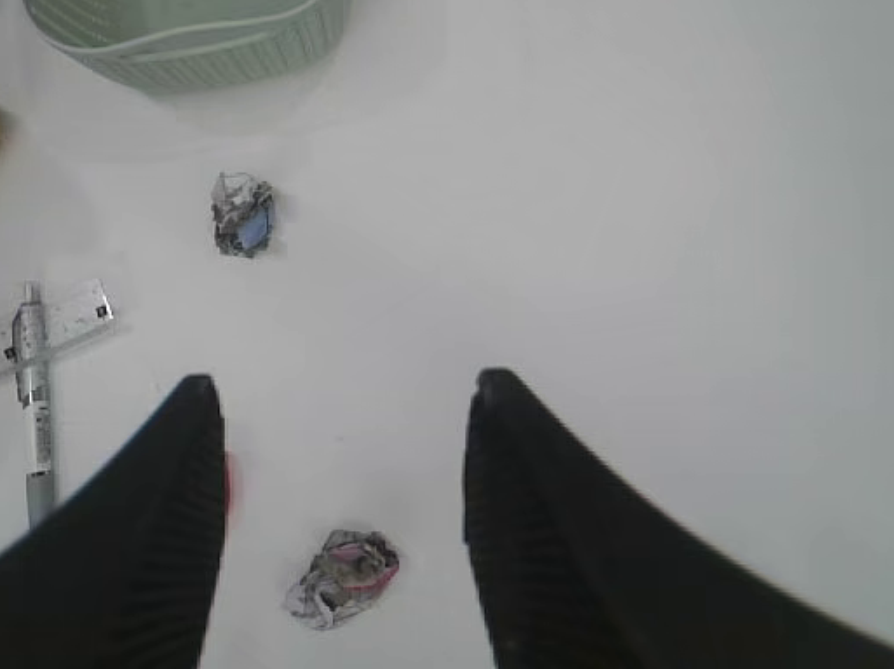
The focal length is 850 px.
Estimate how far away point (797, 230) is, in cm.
40.7
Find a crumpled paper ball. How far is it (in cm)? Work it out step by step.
Position in the image: (344, 581)
Edge pixels: (310, 627), (377, 533)
Apparent span = sqrt((377 - 310)^2 + (627 - 533)^2) = 115 px
True span ≈ 5.1 cm
Distance from the camera = focal length * true span / apparent span = 850 * 5.1 / 115 = 37.7 cm
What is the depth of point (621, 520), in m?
0.080
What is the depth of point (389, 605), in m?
0.396
